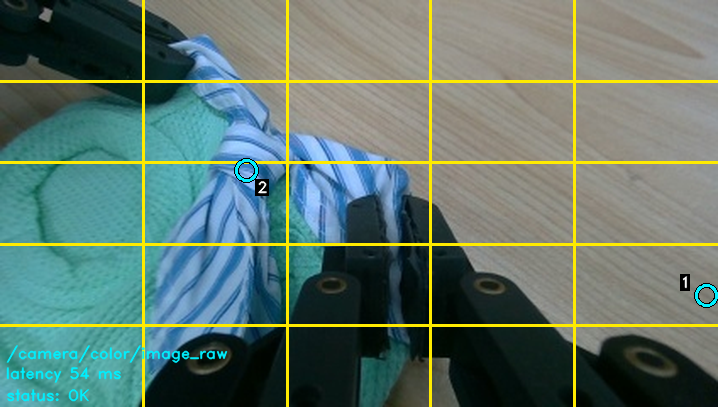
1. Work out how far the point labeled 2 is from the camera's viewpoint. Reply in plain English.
Estimated at 9.6 centimeters.
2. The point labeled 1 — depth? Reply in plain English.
The camera is 10.9 centimeters from the point labeled 1.
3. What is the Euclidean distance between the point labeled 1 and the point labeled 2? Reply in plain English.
I get 13.8 centimeters.
